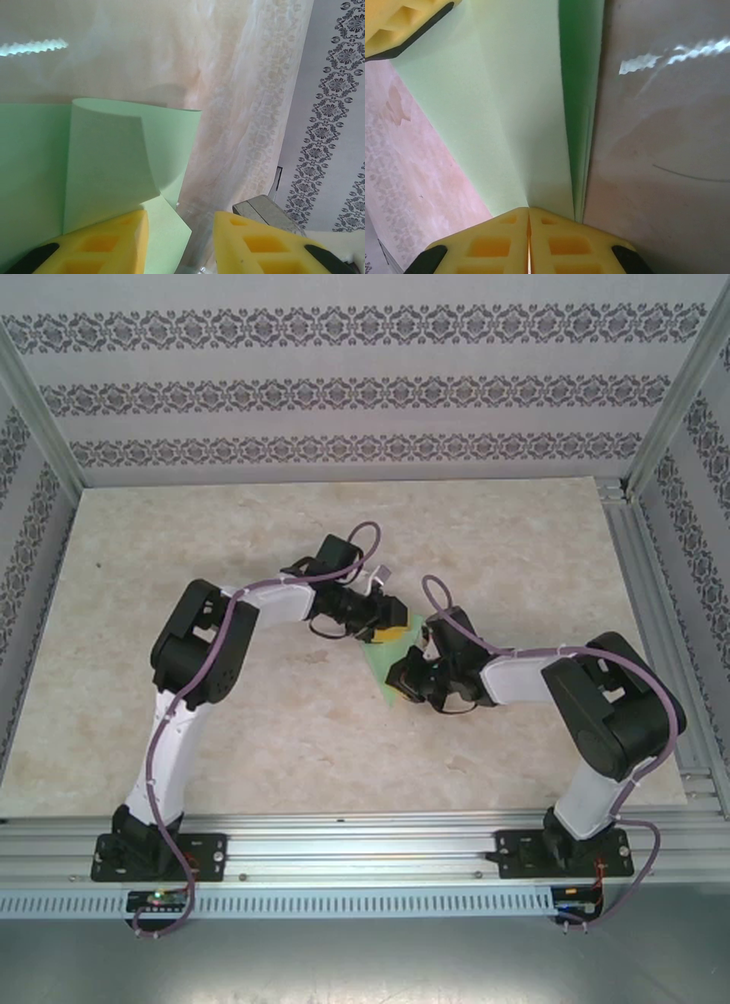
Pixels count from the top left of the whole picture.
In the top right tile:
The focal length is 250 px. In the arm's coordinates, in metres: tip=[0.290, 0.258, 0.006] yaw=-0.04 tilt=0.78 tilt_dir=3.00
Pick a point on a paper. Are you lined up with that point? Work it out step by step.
Paper: at (505, 98)
Spot straight below the gripper: (531, 219)
Error right in the picture ≈ -0.011 m
Error up in the picture ≈ 0.045 m
Picture right, in the arm's axes = (cos(yaw), sin(yaw)) = (cos(-0.04), sin(-0.04)) = (0.999, -0.040)
Picture up, in the arm's axes = (-sin(yaw), cos(yaw)) = (0.040, 0.999)
Move = error right × picture right + error up × picture up = -0.011 × (0.999, -0.040) + 0.045 × (0.040, 0.999) = (-0.009, 0.045) m
Goal = tip + move = (0.290, 0.258) + (-0.009, 0.045) = (0.281, 0.303) m
Length of the move = √((-0.009)² + 0.045²) = 0.046 m
Lined up (within 0.02 m)? 0.046 ≥ 0.02, so no
